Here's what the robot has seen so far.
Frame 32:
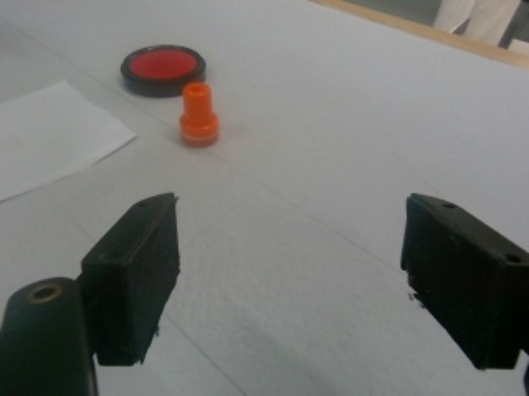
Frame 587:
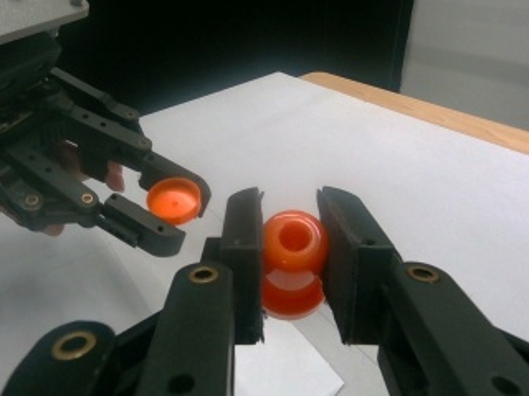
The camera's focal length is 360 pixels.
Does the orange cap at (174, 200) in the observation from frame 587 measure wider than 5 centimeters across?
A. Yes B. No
B
